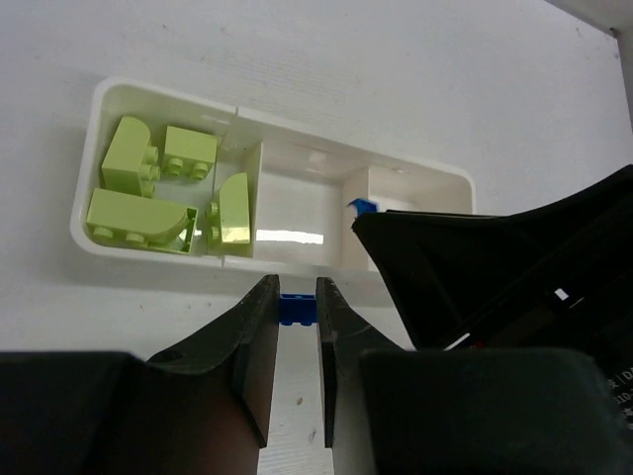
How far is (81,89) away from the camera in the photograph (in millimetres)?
255

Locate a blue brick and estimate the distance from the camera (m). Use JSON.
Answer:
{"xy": [298, 310], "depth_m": 0.142}

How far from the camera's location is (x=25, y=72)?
0.24 meters

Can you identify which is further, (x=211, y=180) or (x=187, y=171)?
(x=211, y=180)

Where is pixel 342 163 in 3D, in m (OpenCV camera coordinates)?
(0.018, -0.060, 0.294)

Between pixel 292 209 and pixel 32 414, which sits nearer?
pixel 32 414

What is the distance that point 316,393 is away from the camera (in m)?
0.29

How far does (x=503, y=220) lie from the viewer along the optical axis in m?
0.14

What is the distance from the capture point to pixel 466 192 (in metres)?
0.32

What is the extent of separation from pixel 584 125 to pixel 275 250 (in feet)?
1.62

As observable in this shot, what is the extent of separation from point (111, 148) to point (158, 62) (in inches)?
3.99

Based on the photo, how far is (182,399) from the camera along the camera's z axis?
46 millimetres

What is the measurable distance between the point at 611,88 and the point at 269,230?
60.7 centimetres

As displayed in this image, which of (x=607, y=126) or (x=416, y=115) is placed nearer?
(x=416, y=115)

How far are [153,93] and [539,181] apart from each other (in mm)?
435

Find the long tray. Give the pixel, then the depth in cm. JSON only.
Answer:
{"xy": [298, 212], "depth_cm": 30.6}

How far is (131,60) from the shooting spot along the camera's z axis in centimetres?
27.2

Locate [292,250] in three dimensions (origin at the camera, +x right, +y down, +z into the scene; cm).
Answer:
(-2.1, 0.6, 29.9)

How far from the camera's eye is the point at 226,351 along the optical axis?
77mm
